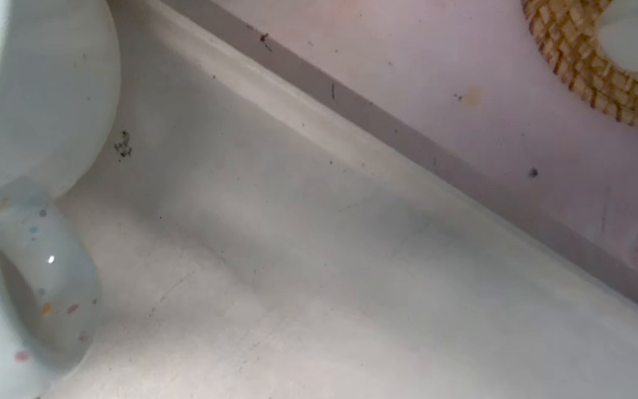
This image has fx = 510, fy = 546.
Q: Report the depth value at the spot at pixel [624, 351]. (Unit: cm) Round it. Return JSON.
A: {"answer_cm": 19}
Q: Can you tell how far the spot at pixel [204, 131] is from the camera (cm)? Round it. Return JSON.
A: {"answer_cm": 17}
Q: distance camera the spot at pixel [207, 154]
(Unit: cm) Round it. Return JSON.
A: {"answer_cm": 17}
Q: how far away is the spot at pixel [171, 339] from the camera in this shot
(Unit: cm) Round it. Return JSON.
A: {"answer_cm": 17}
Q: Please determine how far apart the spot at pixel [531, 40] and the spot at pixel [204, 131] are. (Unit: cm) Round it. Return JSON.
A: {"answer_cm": 12}
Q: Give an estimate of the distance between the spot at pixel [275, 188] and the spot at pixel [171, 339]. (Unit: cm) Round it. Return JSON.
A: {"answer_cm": 6}
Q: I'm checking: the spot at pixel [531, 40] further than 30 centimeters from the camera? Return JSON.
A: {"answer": false}
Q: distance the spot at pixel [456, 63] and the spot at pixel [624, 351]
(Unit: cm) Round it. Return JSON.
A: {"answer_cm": 11}
